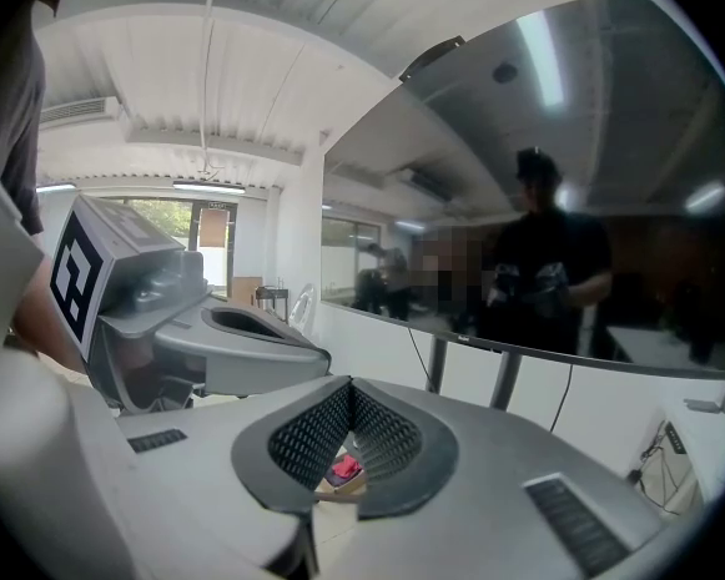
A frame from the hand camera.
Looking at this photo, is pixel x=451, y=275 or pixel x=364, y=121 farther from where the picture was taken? pixel x=364, y=121
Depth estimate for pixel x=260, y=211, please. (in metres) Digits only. 3.14
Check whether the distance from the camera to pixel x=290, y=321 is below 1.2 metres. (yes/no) No.
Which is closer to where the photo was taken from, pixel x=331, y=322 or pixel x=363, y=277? pixel x=363, y=277
